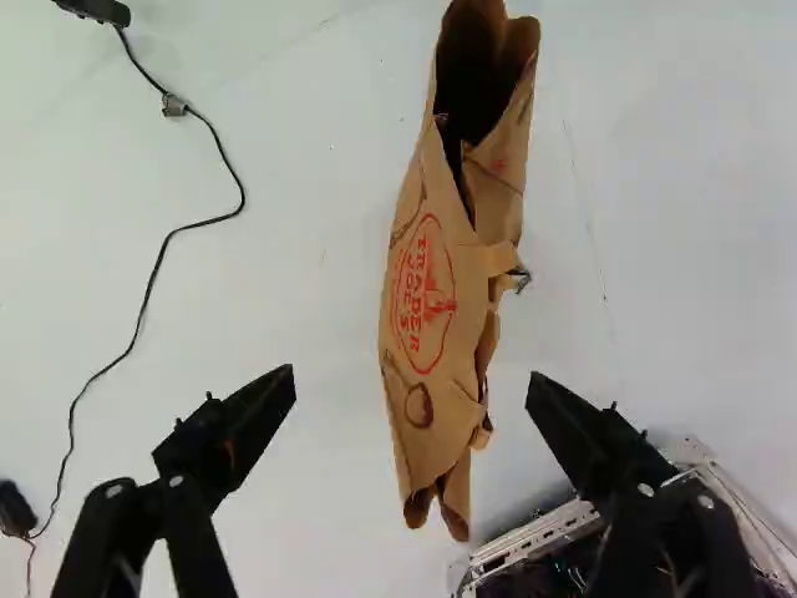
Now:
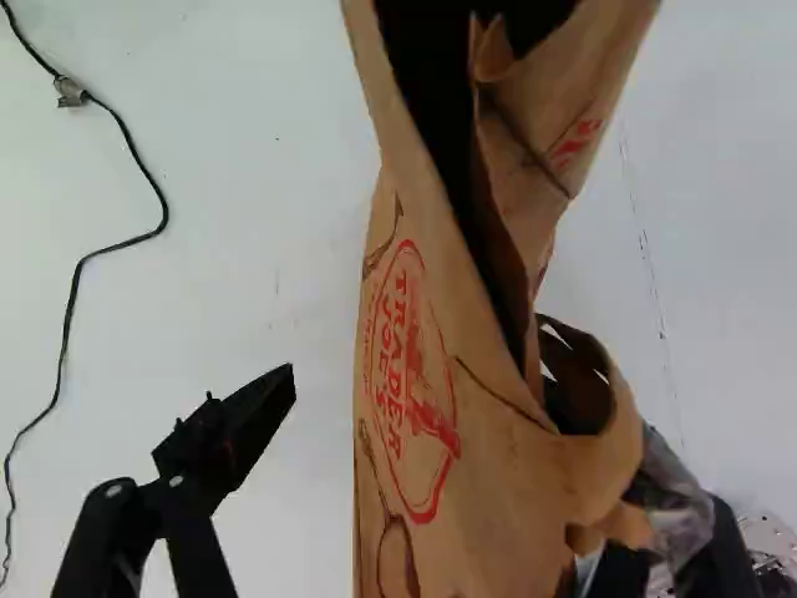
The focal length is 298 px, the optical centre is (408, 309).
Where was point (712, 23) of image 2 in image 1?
[638, 73]
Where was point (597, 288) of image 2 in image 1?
[557, 260]
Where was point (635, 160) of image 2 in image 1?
[582, 168]
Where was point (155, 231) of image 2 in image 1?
[233, 212]
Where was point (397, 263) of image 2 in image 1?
[420, 231]
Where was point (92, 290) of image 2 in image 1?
[176, 258]
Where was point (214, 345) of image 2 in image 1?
[271, 302]
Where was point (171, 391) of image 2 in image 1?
[232, 339]
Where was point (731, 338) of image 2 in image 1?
[657, 299]
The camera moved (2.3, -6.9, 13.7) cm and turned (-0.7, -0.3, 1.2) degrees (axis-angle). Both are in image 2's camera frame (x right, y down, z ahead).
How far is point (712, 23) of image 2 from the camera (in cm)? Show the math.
Same point in image 1: (638, 73)
Lens distortion: too large to triangulate
Depth ≈ 27.6 cm
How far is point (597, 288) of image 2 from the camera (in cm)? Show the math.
Same point in image 1: (557, 260)
Lens distortion: small
Corrected for the turn = (557, 260) rotated by (0.7, 0.3, -1.2) degrees = (558, 253)
Shift in x = 558 − 597 = -39 px
Pixels from centre = 558 − 408 = 150 px
Depth = (focal length × move right − pixels from centre × move ahead) ÷ shift = (298 × 2.3 − 150 × 13.7) ÷ (-39) = (685.4 − 2055) ÷ (-39) = -1369.6 ÷ (-39) = 35.1 cm
